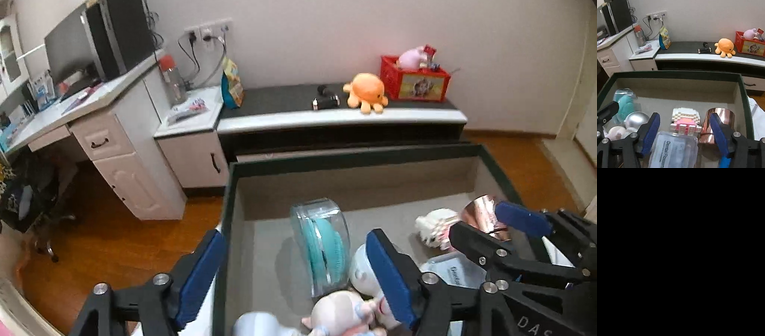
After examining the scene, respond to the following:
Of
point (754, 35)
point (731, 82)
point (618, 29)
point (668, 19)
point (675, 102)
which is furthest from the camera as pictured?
point (668, 19)

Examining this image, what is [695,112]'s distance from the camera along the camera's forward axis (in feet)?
0.491

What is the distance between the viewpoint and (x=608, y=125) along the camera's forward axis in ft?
0.566

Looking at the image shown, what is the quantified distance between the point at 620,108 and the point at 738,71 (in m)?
0.923

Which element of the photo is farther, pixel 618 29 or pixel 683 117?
pixel 618 29

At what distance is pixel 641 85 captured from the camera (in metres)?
0.220

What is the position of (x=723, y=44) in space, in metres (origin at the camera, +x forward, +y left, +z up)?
(0.774, -0.350, 0.335)

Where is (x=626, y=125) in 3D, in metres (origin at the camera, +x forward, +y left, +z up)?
(0.127, 0.081, -0.059)

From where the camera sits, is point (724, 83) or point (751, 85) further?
point (751, 85)

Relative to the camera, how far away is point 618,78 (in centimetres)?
22.1

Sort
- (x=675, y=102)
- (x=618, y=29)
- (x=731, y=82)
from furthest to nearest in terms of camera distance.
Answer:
(x=618, y=29) → (x=675, y=102) → (x=731, y=82)

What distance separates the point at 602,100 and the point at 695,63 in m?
0.772

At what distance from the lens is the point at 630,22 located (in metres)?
0.904

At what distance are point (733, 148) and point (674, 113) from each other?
10.8cm

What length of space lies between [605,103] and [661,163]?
177mm

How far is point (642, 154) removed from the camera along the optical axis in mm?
60

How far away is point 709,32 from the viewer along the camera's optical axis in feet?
3.203

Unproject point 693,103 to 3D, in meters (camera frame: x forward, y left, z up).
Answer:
(0.193, -0.023, -0.037)

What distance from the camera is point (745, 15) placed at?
0.726 metres

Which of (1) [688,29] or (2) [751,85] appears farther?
(1) [688,29]

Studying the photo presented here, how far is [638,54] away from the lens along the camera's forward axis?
97.9 centimetres

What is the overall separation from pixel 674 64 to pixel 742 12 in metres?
0.891

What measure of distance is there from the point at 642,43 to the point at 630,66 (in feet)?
1.017
